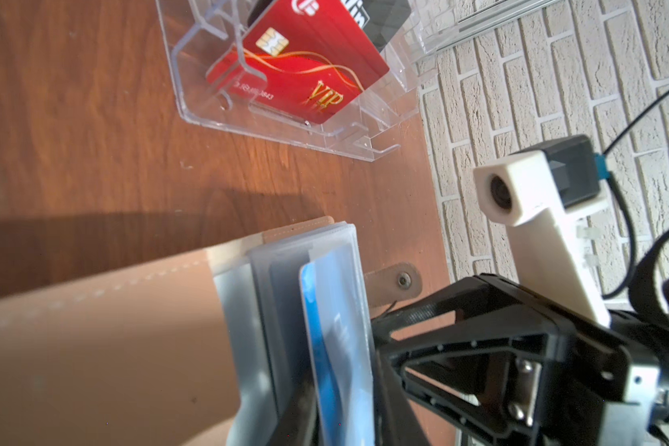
**Question:** Left of the end effector or right of it, where's the red VIP card at (305, 43)?
**Answer:** Left

**Question:** Robot, how far forward along the gripper's axis is the red VIP card at (305, 43) from your fingertips?
**Answer:** About 2.4 inches

**Question:** In the wrist camera's image, what's the vertical gap between the red VIP card at (305, 43) and the gripper's pointing direction?
**Answer:** Up by 3.8 inches

